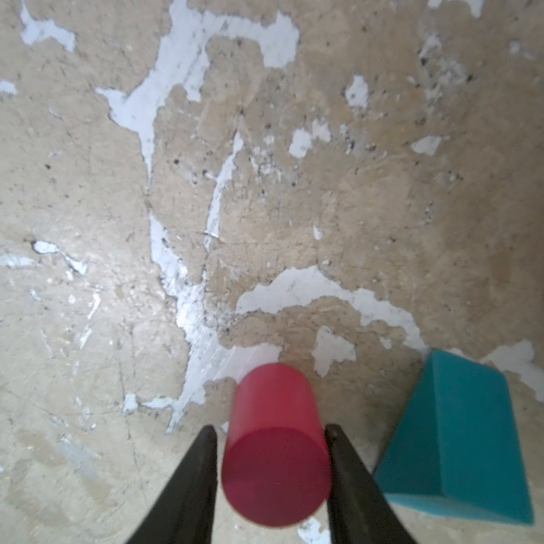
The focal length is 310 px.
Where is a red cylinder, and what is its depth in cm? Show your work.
Position in the image: (276, 478)
Opposite edges: (225, 451), (324, 439)
Size in the image = sqrt((324 - 225)**2 + (451 - 439)**2) = 100 px
Actual size ~ 2.6 cm
Depth = focal length * actual size / size in the image = 310 * 2.6 / 100 = 8.1 cm
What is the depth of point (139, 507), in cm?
11.6
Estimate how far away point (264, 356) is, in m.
0.11
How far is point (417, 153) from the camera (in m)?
0.10
